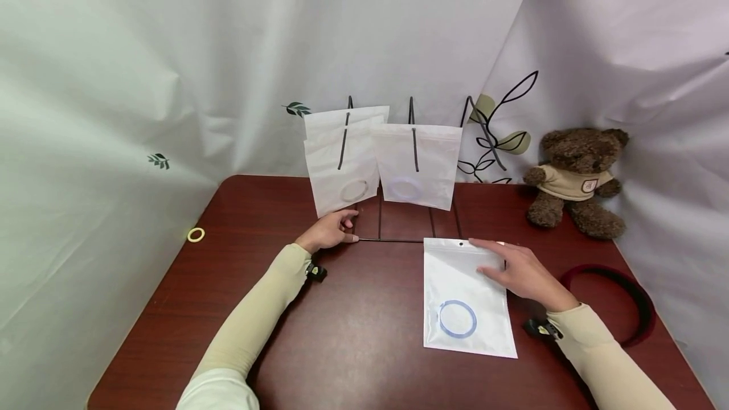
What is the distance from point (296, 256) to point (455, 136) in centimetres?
37.0

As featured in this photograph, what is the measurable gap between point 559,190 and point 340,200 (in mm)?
521

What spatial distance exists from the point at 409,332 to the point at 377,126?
0.42m

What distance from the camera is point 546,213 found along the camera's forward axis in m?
0.59

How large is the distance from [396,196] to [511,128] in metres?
0.31

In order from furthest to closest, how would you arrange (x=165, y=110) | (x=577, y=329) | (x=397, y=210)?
(x=397, y=210) > (x=165, y=110) > (x=577, y=329)

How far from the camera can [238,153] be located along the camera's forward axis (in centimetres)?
68.1

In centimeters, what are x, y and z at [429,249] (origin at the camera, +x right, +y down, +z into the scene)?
(13.1, 10.6, 57.4)

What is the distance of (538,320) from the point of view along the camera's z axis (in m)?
0.47

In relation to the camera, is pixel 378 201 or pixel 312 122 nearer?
pixel 312 122

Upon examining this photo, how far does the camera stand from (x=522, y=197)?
0.71m

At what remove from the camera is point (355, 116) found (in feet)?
1.56

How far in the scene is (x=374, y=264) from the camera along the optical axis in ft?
1.91

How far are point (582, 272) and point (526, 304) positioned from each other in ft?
0.52

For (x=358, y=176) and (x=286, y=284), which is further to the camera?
(x=358, y=176)

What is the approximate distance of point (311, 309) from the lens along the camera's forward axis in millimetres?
522

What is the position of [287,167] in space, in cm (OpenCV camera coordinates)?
(-23.6, -11.9, 74.6)

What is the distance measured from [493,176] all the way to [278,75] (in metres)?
0.59

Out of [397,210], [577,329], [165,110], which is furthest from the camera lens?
[397,210]

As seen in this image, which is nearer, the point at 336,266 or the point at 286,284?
the point at 286,284

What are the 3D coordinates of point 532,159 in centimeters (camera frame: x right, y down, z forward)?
(40.0, -12.7, 64.5)

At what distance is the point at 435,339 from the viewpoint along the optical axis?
0.48 metres

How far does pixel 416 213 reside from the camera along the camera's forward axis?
669 millimetres
